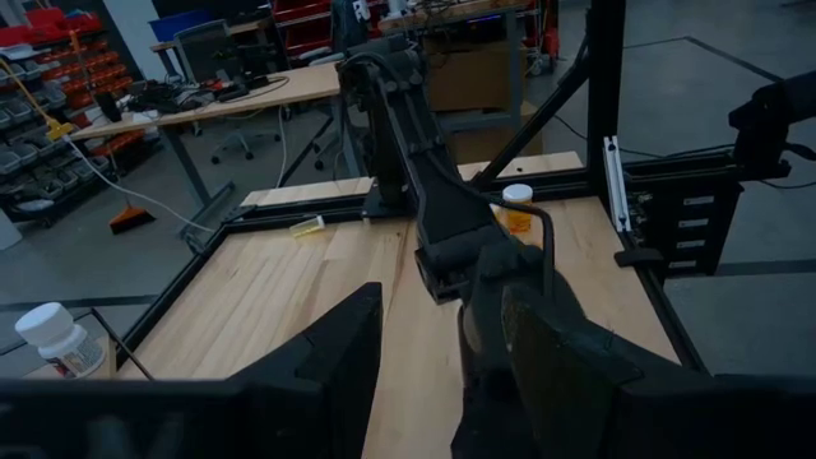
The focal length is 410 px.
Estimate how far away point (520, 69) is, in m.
2.26
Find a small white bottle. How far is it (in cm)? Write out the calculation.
Location: (46, 327)
Edge pixels: (32, 311), (93, 372)
Span in the image = sqrt((93 - 32)^2 + (372 - 311)^2) = 86 px
Actual span: about 7.3 cm
Depth = focal length * actual span / span in the image = 410 * 7.3 / 86 = 34.8 cm
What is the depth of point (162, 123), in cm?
224.5
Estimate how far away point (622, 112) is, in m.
3.03
